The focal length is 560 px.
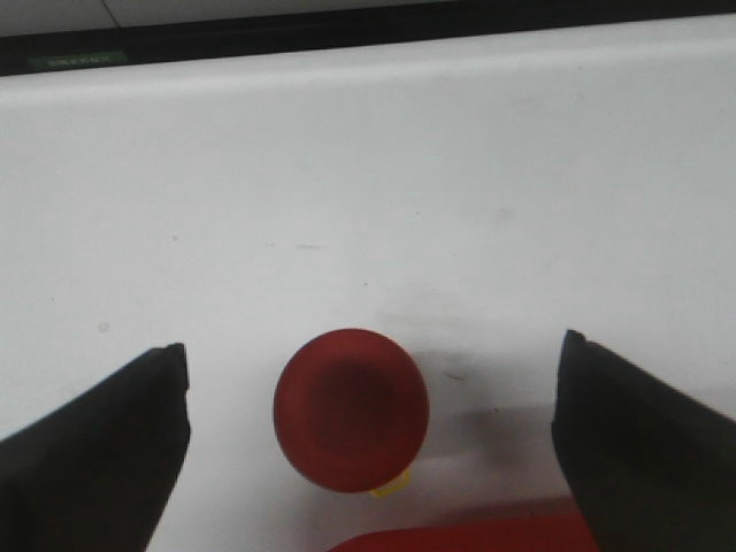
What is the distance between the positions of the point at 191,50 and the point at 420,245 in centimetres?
14.1

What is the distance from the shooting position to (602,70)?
255mm

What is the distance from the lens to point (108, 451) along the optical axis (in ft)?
0.26

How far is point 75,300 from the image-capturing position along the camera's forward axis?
0.23m

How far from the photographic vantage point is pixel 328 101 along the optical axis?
253mm

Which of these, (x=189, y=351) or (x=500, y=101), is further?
(x=500, y=101)

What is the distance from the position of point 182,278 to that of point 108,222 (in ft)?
0.14

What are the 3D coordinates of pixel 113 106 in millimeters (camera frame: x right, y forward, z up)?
(-114, 254, 64)

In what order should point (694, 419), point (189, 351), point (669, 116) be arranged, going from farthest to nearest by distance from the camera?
1. point (669, 116)
2. point (189, 351)
3. point (694, 419)

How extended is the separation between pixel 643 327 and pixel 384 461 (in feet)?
0.44

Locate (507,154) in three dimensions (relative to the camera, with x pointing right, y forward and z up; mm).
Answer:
(60, 244, 41)

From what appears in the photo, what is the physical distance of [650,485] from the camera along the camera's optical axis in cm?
7.9

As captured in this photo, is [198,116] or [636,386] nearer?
[636,386]

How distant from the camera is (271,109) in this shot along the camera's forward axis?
253mm

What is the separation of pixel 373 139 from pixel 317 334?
8.8cm

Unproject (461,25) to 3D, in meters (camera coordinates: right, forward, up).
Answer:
(0.043, 0.262, 0.104)

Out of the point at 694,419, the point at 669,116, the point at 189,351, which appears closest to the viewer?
the point at 694,419

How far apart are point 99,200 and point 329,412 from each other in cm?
15.8

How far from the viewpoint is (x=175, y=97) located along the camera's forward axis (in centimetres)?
25.5

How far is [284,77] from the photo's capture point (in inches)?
10.14

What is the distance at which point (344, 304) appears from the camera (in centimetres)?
22.5

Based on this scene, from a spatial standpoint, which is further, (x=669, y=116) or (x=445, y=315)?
(x=669, y=116)

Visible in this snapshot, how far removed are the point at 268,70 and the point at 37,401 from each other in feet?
0.55
